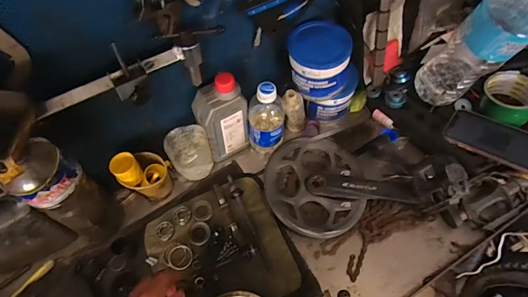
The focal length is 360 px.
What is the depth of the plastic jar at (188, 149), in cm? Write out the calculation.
Endpoints: (180, 126), (197, 180)
True size ~ 10.0 cm
Size in pixels = sqrt((197 - 180)**2 + (180 - 126)**2) = 57 px
Distance = focal length * true size / size in pixels = 360 * 10.0 / 57 = 63.2 cm
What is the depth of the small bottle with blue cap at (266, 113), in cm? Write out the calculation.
Endpoints: (265, 81), (265, 153)
True size ~ 12.9 cm
Size in pixels = 153 - 81 = 72 px
Distance = focal length * true size / size in pixels = 360 * 12.9 / 72 = 64.5 cm
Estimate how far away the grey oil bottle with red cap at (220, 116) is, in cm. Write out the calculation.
Endpoints: (214, 78), (246, 147)
True size ~ 13.3 cm
Size in pixels = sqrt((246 - 214)**2 + (147 - 78)**2) = 76 px
Distance = focal length * true size / size in pixels = 360 * 13.3 / 76 = 63.0 cm
